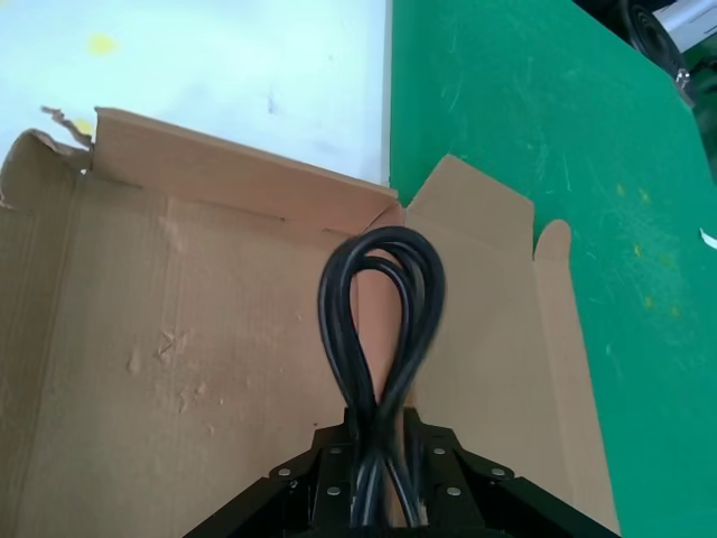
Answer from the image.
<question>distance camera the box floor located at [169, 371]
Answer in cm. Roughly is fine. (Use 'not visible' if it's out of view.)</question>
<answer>about 23 cm</answer>
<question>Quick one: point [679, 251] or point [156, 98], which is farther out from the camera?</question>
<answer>point [679, 251]</answer>
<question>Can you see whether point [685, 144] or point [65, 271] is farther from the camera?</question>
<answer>point [685, 144]</answer>
